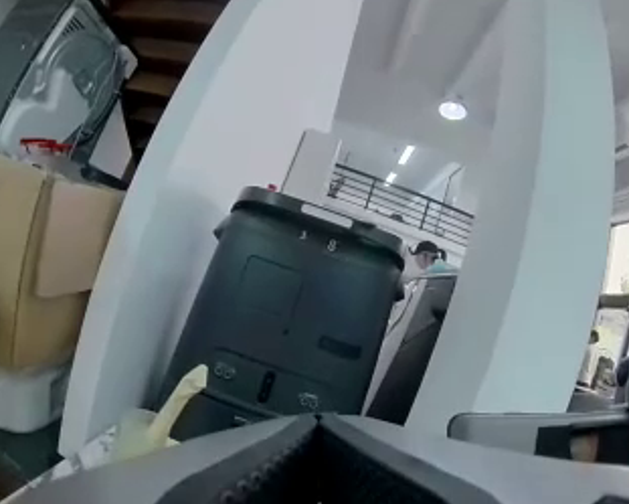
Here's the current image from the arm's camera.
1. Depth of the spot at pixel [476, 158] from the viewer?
roughly 5.608 meters
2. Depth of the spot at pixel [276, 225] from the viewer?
roughly 0.793 meters
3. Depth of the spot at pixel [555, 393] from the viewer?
roughly 0.438 meters
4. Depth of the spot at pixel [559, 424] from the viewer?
roughly 0.113 meters
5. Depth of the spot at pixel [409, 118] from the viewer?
roughly 5.454 meters
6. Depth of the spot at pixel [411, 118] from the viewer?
roughly 5.451 meters
